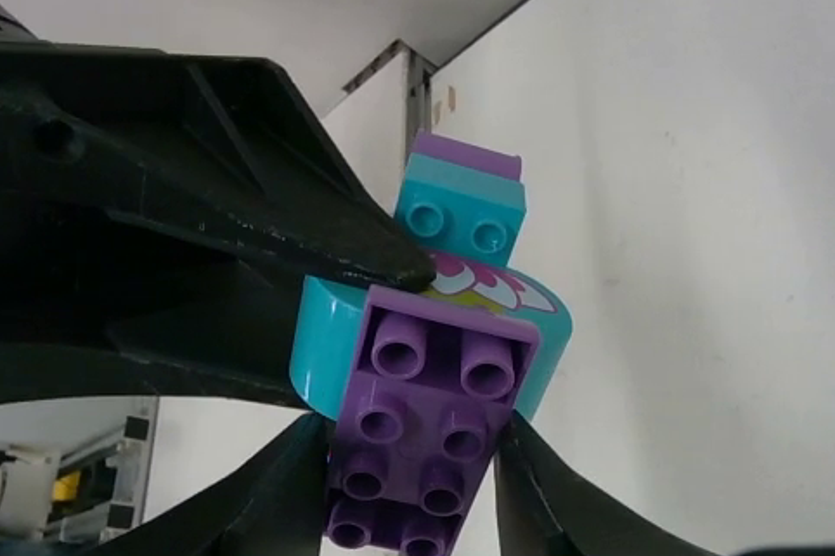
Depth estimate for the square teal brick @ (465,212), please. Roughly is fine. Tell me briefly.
Roughly 17 cm from the viewpoint.

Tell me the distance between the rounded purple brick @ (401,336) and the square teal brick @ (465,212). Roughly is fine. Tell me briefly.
Around 6 cm, point to point.

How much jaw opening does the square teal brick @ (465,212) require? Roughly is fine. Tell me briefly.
Probably around 3 cm.

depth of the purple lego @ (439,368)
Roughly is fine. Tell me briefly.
Depth: 13 cm.

